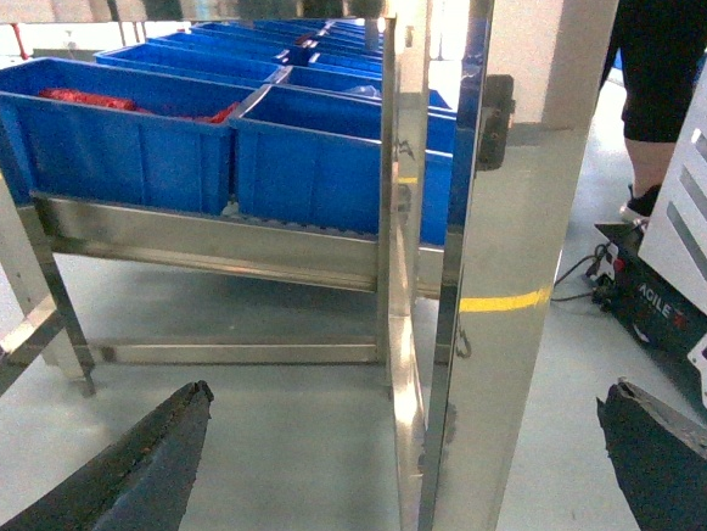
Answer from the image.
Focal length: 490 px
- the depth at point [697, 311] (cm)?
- approx. 92.3 cm
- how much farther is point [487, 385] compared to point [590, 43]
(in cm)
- approx. 5.6 cm
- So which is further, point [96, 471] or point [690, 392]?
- point [690, 392]
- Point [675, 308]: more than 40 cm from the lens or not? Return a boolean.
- true
